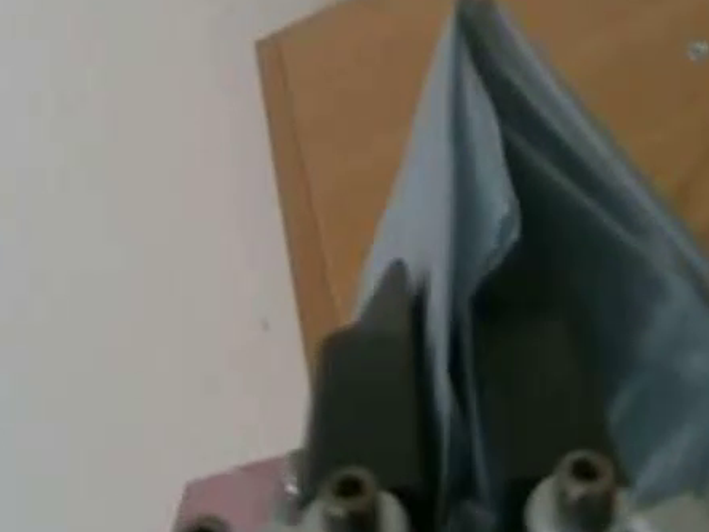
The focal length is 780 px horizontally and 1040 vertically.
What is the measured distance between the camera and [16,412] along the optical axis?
510 mm

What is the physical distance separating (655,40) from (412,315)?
0.706 feet

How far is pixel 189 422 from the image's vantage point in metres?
0.54

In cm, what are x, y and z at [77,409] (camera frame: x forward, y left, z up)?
(51.8, 18.1, -7.0)

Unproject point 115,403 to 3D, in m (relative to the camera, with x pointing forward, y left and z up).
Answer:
(0.522, 0.157, -0.068)

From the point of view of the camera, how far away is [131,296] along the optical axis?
494 millimetres

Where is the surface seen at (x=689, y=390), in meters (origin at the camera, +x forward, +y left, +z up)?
(0.135, -0.058, -0.016)

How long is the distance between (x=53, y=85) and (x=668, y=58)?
321mm

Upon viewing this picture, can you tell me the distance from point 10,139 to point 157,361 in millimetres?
140

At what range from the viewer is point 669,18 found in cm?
30.7

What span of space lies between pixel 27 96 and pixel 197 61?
9.4cm

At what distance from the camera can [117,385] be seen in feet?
1.70

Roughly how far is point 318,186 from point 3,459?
0.32m

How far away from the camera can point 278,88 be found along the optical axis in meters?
0.40

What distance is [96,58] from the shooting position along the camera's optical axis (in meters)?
0.43

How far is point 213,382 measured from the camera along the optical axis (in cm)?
53.0

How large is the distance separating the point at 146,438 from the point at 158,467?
0.02 meters

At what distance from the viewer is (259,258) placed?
502mm
